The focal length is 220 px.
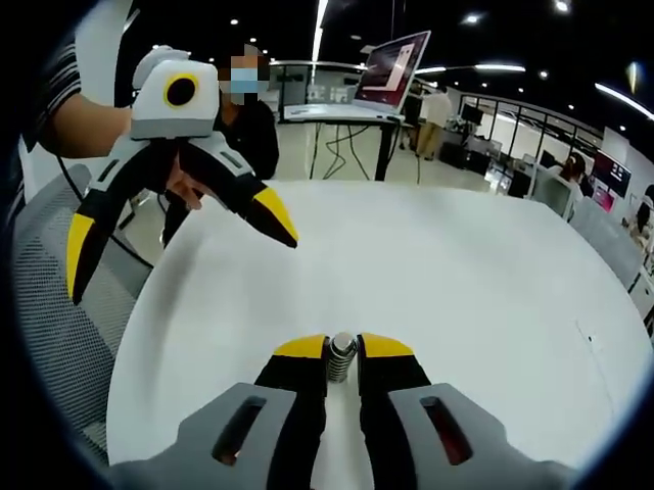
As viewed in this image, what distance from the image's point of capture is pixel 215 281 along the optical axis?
204 millimetres

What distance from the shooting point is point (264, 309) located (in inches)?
7.25

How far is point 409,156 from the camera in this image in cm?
422.2

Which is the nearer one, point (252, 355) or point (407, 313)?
point (252, 355)

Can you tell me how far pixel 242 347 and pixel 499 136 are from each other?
6231 mm

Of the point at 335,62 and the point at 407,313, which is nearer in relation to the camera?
the point at 407,313

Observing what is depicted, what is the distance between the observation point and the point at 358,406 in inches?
4.70

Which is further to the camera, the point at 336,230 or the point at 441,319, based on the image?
the point at 336,230

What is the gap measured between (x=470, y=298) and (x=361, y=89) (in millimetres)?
706

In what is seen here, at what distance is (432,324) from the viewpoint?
181 millimetres

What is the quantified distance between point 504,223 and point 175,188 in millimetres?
580

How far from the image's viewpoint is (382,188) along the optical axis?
0.447m

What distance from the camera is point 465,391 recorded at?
0.121 m

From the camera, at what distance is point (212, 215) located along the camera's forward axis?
12.24 inches

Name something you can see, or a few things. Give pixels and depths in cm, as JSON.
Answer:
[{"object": "spring", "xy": [342, 358], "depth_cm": 11.1}]

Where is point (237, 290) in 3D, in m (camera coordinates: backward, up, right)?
(-0.199, -0.049, -0.099)

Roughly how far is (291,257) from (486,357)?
236mm

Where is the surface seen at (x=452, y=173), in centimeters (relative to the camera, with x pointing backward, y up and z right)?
(-386.8, 143.3, 241.1)
